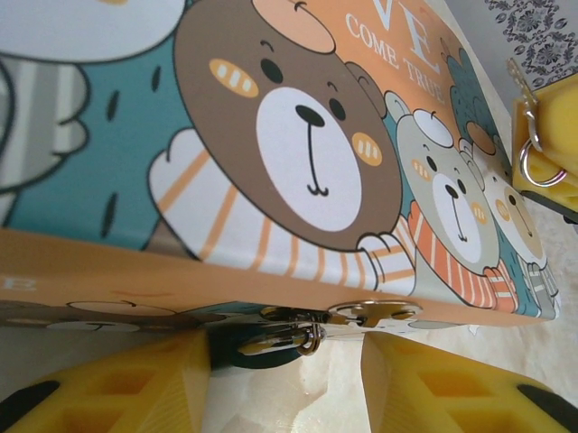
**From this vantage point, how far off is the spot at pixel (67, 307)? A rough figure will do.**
0.06 m.

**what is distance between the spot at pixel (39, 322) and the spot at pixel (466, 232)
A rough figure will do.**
0.10 m.

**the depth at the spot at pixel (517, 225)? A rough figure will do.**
0.11 m.

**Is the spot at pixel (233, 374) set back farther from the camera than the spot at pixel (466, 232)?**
Yes.

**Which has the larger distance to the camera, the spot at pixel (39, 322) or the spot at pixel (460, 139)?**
The spot at pixel (460, 139).

